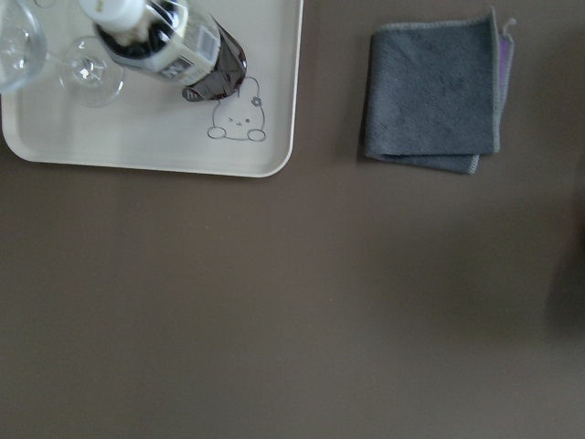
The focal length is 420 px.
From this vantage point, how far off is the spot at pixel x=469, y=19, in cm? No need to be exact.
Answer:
39 cm
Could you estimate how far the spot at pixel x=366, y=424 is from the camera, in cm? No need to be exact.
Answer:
47 cm
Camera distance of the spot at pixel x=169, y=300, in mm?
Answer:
466 mm
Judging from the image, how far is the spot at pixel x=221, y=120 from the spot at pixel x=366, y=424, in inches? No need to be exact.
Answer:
14 in
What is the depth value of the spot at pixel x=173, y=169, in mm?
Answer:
433 mm
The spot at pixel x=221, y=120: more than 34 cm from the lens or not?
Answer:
Yes
